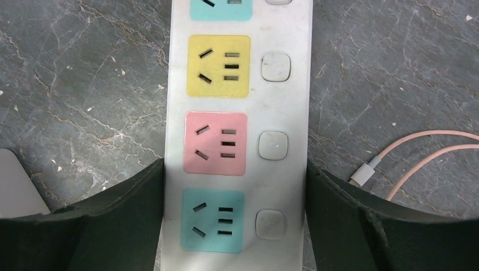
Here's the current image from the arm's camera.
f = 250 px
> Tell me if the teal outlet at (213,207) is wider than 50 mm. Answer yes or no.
no
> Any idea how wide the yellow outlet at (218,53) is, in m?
0.033 m
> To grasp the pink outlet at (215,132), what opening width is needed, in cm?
3.3 cm
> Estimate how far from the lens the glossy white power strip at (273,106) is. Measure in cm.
13.1 cm
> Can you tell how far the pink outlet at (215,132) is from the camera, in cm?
13.1 cm
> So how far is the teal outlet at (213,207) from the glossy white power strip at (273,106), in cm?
6.3 cm
